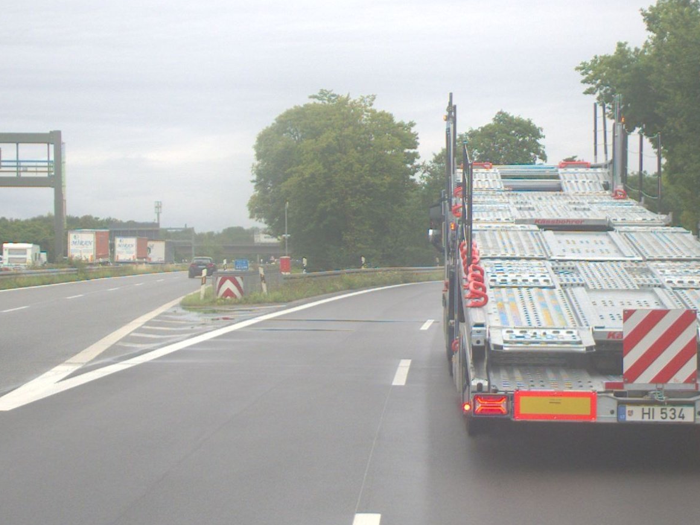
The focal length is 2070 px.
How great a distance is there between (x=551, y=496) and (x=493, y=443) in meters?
0.50

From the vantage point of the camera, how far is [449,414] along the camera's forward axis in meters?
13.6

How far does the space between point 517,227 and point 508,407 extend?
883cm

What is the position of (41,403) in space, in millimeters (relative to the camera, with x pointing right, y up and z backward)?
(-3094, -1407, -20731)

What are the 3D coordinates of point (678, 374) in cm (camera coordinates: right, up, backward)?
(209, -71, -1321)

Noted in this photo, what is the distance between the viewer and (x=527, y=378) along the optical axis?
14707 millimetres

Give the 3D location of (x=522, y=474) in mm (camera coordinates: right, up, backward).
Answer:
(1120, -1364, -13413)

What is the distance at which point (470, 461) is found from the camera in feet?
44.0

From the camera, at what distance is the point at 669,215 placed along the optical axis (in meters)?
23.9

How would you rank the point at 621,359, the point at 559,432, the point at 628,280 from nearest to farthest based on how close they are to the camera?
the point at 559,432, the point at 621,359, the point at 628,280

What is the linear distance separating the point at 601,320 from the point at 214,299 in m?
46.1

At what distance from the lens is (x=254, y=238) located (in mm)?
72391

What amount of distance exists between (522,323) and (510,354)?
134 centimetres

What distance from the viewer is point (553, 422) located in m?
13.4

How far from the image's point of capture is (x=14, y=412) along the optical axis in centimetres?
1973

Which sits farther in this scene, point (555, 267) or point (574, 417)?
point (555, 267)

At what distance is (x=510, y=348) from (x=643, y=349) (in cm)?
95

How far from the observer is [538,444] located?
13.4 meters

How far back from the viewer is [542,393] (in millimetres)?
13564

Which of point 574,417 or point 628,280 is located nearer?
point 574,417

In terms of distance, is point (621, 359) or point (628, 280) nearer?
point (621, 359)

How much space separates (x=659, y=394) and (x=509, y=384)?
96cm

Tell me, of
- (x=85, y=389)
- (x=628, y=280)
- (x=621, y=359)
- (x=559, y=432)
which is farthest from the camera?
(x=85, y=389)
